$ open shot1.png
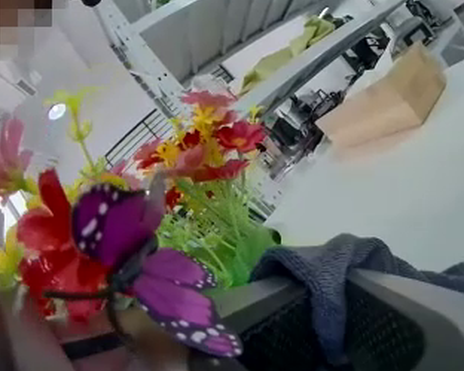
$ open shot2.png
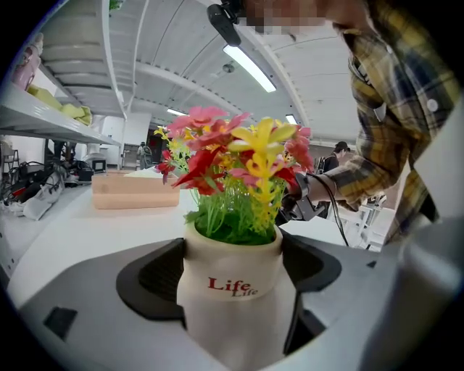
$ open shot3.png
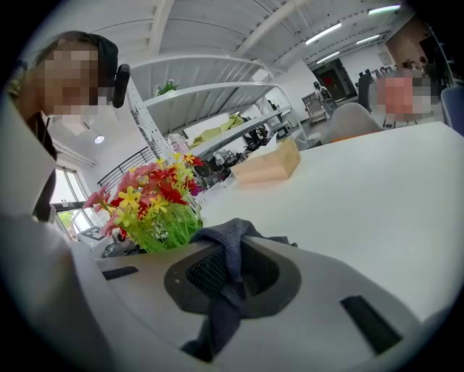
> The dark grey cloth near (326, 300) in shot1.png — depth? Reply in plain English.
Roughly 84 mm from the viewpoint.
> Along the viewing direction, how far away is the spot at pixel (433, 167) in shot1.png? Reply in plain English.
It's 150 mm away.
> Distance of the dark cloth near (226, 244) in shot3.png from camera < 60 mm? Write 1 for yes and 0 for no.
0
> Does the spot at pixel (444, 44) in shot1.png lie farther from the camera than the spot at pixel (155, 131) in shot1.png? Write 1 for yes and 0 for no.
0
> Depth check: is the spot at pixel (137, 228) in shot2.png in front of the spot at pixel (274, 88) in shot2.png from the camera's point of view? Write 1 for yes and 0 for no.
1
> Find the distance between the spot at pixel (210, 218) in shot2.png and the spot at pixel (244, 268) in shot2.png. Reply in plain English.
They're about 54 mm apart.
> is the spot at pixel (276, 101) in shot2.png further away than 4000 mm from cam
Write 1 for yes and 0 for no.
0
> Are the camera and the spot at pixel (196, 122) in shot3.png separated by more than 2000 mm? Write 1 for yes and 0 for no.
0
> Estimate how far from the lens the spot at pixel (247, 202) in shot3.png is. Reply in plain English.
299 mm.
